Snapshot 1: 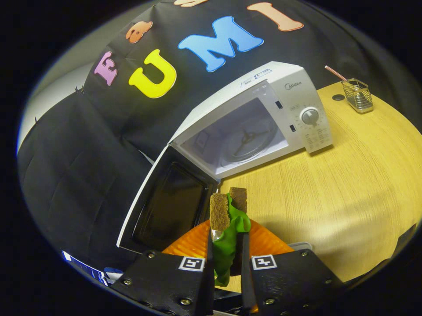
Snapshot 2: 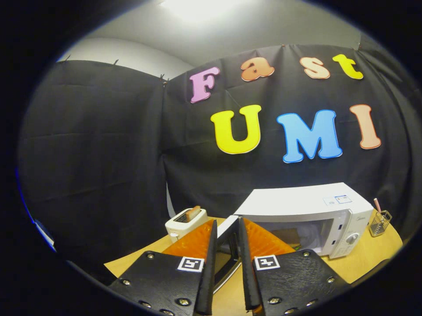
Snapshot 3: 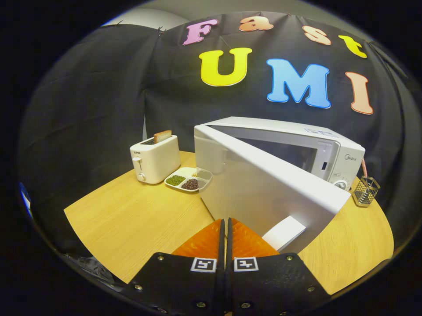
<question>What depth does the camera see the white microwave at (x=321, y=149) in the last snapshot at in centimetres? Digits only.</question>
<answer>24.4</answer>
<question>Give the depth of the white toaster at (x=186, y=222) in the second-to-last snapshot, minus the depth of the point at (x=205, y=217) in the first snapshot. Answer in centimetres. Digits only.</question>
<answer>12.6</answer>
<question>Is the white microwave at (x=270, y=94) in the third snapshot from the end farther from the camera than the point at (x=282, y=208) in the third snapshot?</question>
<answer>Yes.</answer>
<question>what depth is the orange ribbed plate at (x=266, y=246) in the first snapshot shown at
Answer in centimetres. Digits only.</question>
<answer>7.7</answer>
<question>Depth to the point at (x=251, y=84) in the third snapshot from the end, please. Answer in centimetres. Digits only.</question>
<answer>25.4</answer>
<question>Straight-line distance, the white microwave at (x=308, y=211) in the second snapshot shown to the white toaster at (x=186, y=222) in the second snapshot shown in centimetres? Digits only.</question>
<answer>43.1</answer>
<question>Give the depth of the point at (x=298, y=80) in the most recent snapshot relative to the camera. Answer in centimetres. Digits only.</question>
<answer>52.9</answer>
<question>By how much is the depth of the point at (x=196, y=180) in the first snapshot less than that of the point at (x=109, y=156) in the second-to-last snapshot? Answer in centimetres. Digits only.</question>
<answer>30.9</answer>
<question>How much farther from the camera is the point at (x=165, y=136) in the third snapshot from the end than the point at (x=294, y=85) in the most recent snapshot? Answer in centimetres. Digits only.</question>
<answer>41.1</answer>
